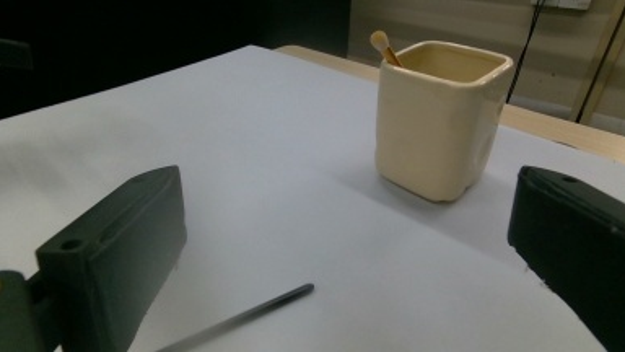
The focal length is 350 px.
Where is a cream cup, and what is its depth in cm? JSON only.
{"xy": [441, 114], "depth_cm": 25.0}
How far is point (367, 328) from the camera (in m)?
0.212
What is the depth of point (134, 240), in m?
0.063
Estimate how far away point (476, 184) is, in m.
0.317
